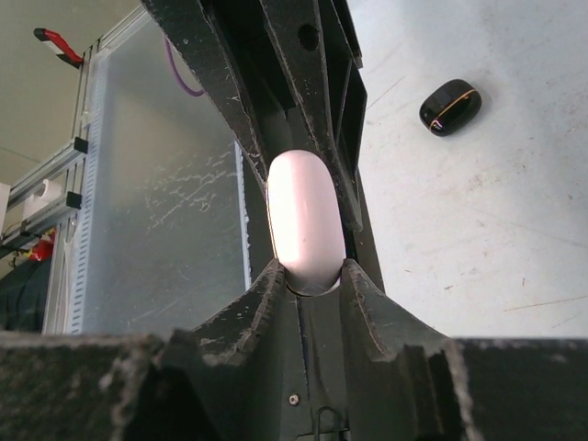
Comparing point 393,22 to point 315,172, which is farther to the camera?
point 393,22

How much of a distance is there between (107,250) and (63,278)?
0.12 meters

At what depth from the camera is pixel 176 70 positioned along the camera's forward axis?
2.252 ft

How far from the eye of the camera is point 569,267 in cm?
28.3

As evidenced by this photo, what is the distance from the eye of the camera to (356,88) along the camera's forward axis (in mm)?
190

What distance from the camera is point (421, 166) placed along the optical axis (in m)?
0.38

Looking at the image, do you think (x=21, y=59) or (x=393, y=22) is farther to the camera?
(x=21, y=59)

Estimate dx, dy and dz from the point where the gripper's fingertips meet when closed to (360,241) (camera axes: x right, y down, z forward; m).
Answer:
(0.060, 0.003, 0.248)

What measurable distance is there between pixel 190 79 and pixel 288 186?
58.4 cm

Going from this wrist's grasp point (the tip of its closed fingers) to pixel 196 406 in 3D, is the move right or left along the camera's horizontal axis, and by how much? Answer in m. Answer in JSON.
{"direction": "left", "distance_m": 0.019}

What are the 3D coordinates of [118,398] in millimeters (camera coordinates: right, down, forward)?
(-14, 14, 32)

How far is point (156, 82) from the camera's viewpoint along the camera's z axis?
0.72 m

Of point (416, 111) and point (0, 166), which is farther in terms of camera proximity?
point (0, 166)

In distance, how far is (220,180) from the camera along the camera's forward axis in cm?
53.5

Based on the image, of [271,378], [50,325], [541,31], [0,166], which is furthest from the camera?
[0,166]

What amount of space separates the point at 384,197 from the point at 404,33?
0.639ft

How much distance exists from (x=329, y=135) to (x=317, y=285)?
0.195 feet

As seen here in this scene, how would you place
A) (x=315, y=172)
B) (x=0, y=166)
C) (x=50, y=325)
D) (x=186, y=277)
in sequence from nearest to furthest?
(x=315, y=172) → (x=186, y=277) → (x=50, y=325) → (x=0, y=166)

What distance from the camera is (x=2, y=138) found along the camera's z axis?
1.50 metres

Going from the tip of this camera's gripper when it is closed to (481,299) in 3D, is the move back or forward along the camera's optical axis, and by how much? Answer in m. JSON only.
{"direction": "forward", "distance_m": 0.163}

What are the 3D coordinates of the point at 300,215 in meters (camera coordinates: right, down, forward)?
(0.003, -0.002, 0.134)

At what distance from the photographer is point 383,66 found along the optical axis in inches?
17.24

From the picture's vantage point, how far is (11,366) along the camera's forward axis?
0.04 m

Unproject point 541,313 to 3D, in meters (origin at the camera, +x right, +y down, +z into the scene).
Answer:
(0.186, 0.070, 0.285)

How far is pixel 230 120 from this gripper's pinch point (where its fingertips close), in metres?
0.07

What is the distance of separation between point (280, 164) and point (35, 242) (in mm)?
878
